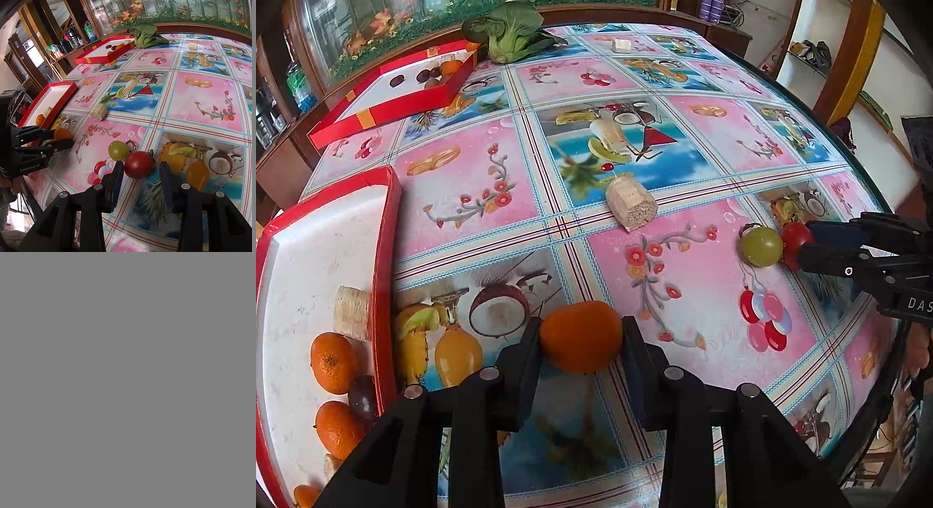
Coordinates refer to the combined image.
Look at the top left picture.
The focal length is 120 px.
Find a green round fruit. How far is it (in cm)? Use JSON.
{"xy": [118, 150], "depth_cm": 13.8}
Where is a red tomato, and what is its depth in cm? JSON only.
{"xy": [139, 167], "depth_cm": 11.0}
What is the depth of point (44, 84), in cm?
249.6
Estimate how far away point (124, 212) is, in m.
0.114
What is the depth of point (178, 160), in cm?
13.5
